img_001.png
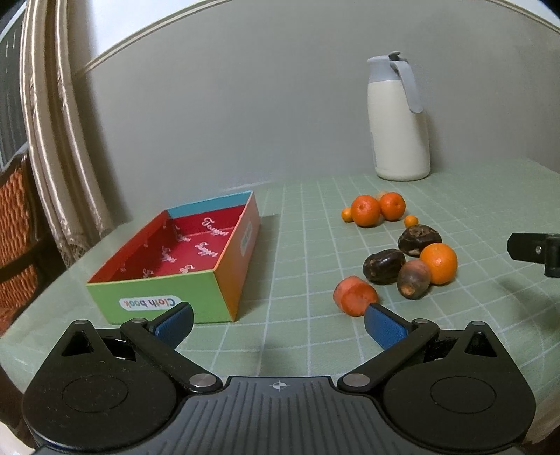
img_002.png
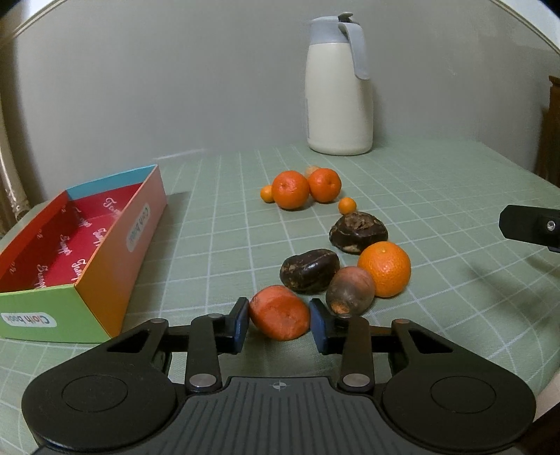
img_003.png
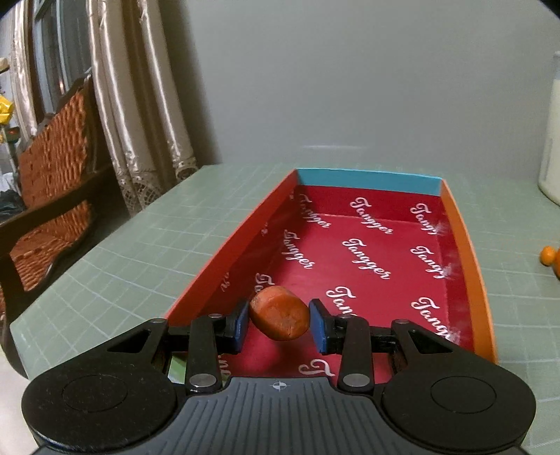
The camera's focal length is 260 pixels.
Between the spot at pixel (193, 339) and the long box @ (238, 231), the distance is 12.3 centimetres.
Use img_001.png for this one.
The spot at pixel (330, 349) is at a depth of 18.6 centimetres.
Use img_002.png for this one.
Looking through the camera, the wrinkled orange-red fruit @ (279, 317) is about 14.6 centimetres away.
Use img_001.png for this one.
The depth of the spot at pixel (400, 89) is 41.2 centimetres.
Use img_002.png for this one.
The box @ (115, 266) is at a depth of 17.8 centimetres.
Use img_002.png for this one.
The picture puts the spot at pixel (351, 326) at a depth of 9.4 centimetres.
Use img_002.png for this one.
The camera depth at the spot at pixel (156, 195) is 30.1 centimetres.
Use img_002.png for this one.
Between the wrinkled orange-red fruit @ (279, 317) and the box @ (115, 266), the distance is 13.5 centimetres.
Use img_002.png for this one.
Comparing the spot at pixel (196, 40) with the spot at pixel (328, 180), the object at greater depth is the spot at pixel (196, 40).
